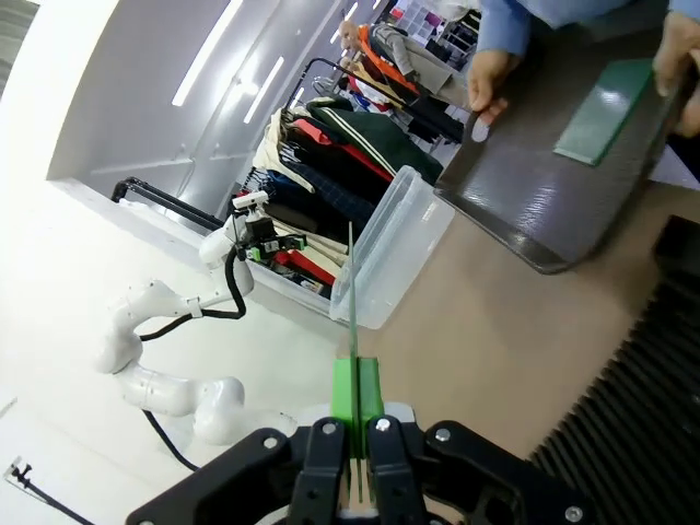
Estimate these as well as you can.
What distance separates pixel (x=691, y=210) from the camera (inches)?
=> That's 8 in.
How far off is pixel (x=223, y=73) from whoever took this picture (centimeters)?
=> About 342 cm.
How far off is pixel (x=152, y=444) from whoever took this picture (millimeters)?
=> I'd estimate 2288 mm.
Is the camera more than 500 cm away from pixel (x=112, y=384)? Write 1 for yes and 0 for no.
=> 0
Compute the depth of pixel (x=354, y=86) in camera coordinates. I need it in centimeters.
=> Its depth is about 376 cm.
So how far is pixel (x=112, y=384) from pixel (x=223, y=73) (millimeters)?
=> They're about 2964 mm apart.
